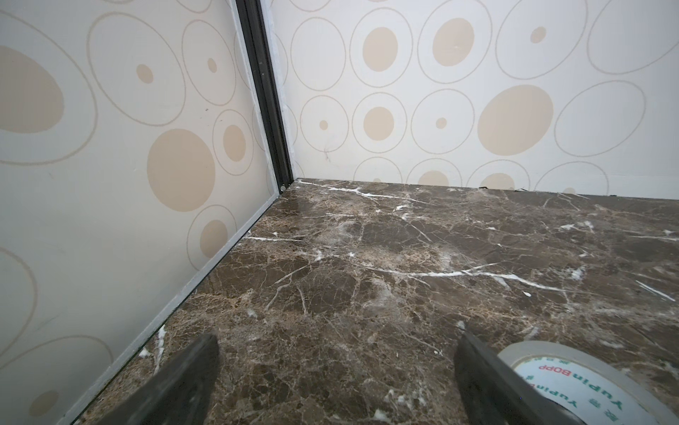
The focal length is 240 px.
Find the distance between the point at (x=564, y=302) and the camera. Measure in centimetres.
23.0 centimetres
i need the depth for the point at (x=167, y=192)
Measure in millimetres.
307 millimetres
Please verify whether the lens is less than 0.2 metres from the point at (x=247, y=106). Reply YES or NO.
NO
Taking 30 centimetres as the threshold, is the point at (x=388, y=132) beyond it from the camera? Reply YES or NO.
YES
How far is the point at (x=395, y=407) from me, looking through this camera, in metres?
0.175 metres
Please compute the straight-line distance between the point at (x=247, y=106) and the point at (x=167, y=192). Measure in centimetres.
21.5 centimetres
